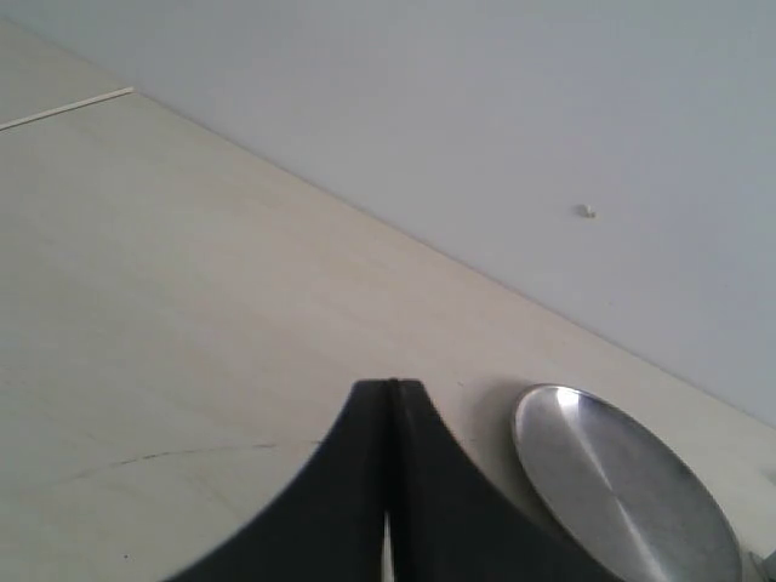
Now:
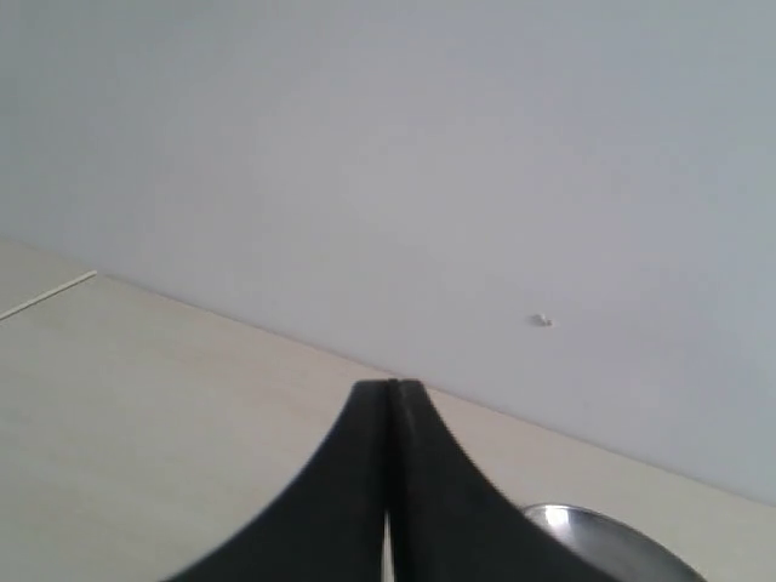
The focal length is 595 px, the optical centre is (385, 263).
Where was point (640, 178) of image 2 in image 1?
[734, 70]
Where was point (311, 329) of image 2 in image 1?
[347, 184]
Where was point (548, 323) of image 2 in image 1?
[590, 215]
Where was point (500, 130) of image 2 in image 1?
out of view
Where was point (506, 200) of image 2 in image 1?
[579, 74]
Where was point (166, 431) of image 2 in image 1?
[198, 256]
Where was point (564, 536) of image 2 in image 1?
[571, 417]
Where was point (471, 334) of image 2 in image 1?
[510, 214]
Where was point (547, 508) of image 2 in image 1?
[559, 389]
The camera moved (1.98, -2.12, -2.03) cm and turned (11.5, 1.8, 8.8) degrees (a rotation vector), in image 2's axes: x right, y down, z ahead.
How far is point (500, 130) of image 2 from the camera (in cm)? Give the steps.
In image 1: out of view, so can't triangulate
Depth ≈ 61.5 cm
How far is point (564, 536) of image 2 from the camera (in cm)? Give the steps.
In image 1: (571, 417)
Lens distortion: small
Corrected for the turn = (571, 417) rotated by (-11.5, -1.8, -8.8) degrees = (595, 519)
Shift in x = 595 - 564 = 31 px
Pixels from centre = 595 - 385 = 210 px
Depth = (focal length * move right - pixels from centre * move ahead) / shift = (595 * 1.98 - 210 * (-2.03)) / 31 = (1178.1 - (-426.3)) / 31 = 1604.4 / 31 = 51.8 cm
